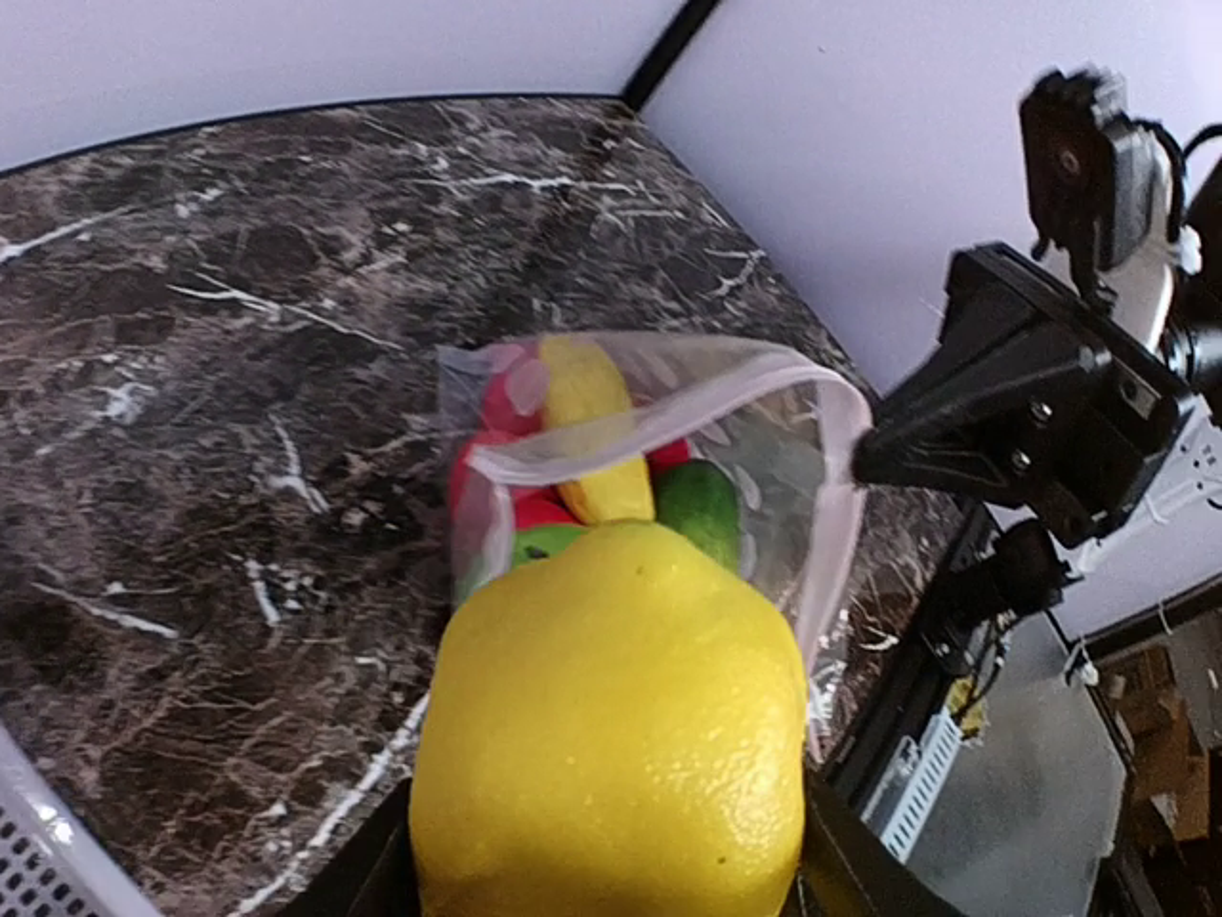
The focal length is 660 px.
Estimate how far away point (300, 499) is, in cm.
34.8
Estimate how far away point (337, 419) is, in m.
0.38
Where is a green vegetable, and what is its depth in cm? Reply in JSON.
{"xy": [694, 495], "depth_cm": 33.6}
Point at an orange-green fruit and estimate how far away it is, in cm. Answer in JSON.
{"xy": [608, 763], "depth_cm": 6.7}
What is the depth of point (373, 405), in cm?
40.1
